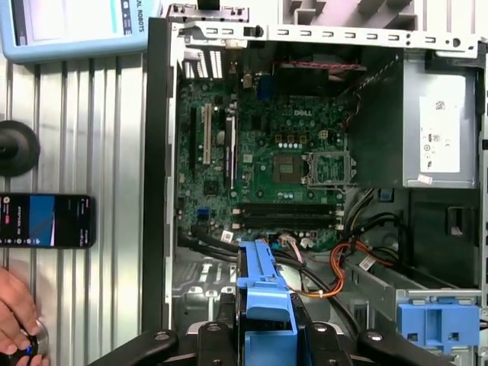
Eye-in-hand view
Q1. Dragging the phone to the right in the image: away from the centre or toward the centre?
A1. Toward the centre.

Q2. After exchanging the two side halves of this picture, would the left half contain the phone?
A2. No.

